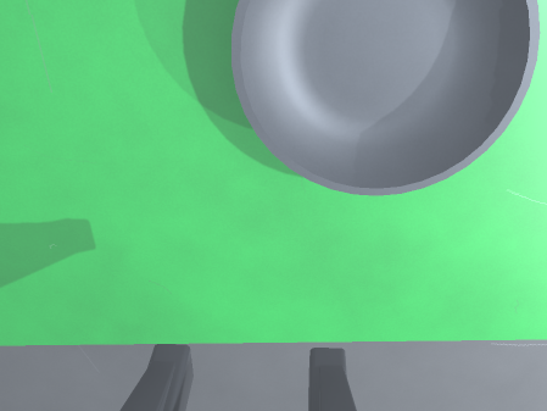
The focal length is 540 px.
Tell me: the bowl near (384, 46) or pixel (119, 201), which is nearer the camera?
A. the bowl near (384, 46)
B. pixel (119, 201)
A
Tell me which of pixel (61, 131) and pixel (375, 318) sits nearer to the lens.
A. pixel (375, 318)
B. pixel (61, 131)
B
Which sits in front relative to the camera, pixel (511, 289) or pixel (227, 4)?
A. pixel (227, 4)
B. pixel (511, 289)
A
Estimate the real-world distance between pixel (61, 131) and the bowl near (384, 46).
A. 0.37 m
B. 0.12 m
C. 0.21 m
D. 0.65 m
B
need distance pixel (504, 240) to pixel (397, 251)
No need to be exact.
0.05 m
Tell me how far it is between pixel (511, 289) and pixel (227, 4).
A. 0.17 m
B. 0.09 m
A
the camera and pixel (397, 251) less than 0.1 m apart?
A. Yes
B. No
B
